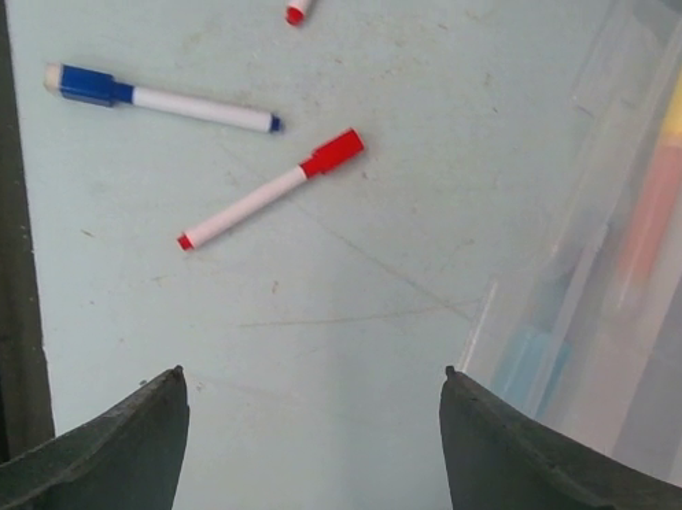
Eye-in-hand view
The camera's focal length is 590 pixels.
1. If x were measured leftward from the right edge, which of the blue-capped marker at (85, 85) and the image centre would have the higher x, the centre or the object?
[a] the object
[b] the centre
a
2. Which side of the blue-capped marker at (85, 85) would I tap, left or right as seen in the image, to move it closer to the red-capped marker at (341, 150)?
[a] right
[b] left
b
